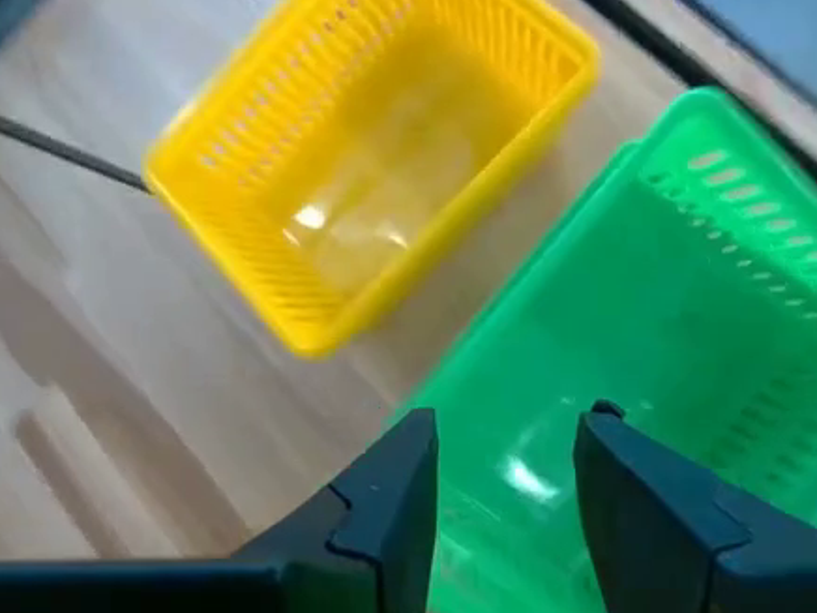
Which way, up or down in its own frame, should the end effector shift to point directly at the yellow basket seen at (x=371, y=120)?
Go up.
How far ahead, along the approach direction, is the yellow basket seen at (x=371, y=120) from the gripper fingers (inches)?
Still 9.9 inches.
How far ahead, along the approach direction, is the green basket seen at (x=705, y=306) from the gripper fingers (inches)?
Still 5.9 inches.
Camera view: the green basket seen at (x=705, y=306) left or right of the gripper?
Easy: right.
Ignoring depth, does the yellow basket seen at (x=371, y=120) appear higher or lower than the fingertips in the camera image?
In the camera image, the yellow basket seen at (x=371, y=120) appears higher than the fingertips.
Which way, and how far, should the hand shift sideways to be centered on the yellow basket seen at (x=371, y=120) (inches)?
Best guess: 2.1 inches left.
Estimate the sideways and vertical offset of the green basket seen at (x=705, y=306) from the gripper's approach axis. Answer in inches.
Go 3.9 inches right and 1.0 inches down.
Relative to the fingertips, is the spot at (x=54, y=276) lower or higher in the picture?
In the picture, the spot at (x=54, y=276) appears higher than the fingertips.
